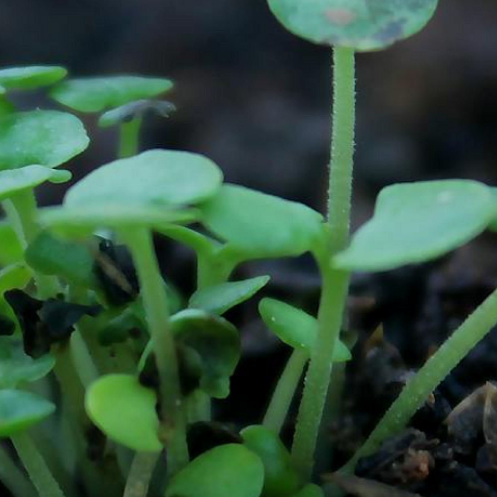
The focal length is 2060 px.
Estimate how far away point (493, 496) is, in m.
0.066
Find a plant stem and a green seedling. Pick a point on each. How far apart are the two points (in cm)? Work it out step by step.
Plant stem: at (332, 248), depth ≈ 6.3 cm
Green seedling: at (347, 35), depth ≈ 6.0 cm
Offset in the image plane ≈ 0.6 cm
Depth offset = 6.3 - 6.0 = 0.3 cm
Distance = √(offset in the image plane² + depth offset²) = √(0.6² + 0.3²) = 0.7 cm
